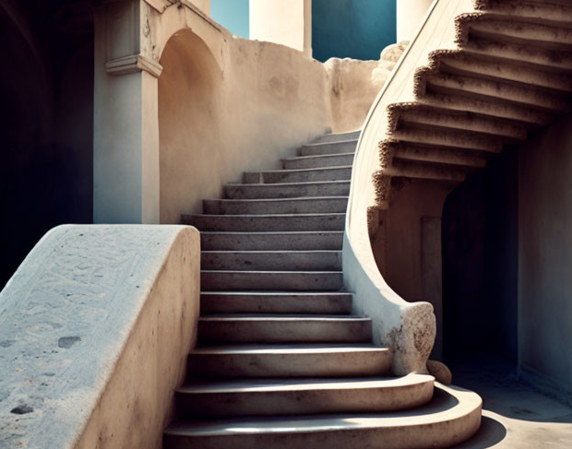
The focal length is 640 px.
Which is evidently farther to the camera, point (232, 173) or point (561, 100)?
point (232, 173)

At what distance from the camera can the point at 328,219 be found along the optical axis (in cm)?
696

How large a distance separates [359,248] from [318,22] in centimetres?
1338

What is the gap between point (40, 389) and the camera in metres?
2.90

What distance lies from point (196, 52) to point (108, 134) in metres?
1.99

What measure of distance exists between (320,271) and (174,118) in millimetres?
3141

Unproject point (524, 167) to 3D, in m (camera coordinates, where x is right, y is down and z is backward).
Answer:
(3.14, -0.75, -8.28)

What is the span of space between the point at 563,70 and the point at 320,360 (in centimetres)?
387

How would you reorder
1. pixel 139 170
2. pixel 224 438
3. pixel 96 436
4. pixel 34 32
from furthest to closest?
1. pixel 34 32
2. pixel 139 170
3. pixel 224 438
4. pixel 96 436

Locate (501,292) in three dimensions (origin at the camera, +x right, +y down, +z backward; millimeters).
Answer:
(3426, 1083, -10121)

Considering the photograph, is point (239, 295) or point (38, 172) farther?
point (38, 172)

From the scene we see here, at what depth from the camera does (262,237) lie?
6741 mm

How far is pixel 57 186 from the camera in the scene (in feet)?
27.0

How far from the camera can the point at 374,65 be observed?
11273mm

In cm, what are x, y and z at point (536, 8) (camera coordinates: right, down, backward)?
(227, -196, -562)

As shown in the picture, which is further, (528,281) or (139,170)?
(528,281)

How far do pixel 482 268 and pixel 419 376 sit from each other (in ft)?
20.8

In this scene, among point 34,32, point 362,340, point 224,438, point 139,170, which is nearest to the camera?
point 224,438

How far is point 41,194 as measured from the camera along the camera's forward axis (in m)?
8.26

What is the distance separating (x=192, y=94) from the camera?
8189 mm

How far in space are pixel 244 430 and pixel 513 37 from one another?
4.23m

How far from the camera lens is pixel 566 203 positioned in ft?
22.8

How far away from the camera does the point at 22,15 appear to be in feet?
24.0
